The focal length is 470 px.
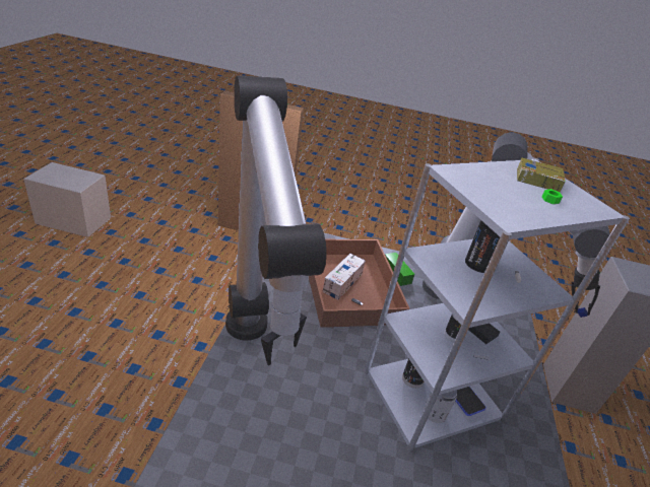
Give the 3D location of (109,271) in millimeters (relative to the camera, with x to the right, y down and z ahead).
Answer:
(-1229, 159, 2676)

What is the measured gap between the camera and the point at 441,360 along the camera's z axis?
3.896ft

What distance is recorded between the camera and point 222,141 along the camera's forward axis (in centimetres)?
283.4

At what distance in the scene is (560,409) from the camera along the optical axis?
234.2cm

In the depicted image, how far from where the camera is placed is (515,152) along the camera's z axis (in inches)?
55.51

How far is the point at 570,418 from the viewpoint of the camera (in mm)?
2305

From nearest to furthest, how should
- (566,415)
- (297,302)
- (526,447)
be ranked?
(297,302), (526,447), (566,415)

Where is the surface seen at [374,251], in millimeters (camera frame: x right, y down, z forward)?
(202, 31, 1923)

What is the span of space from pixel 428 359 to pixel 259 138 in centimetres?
67.8

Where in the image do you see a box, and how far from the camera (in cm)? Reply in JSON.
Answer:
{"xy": [540, 175], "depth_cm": 101.0}

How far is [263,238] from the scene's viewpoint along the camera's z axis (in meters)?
0.87

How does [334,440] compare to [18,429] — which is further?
[18,429]

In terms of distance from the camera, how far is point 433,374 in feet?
3.76

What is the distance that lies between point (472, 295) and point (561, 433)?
1616mm

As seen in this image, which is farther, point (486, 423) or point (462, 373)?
point (486, 423)

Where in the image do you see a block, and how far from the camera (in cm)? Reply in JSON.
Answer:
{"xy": [405, 272], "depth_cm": 179.2}

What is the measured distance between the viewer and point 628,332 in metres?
2.05

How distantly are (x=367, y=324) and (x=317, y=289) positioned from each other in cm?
20.5

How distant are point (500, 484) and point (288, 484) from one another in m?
0.54
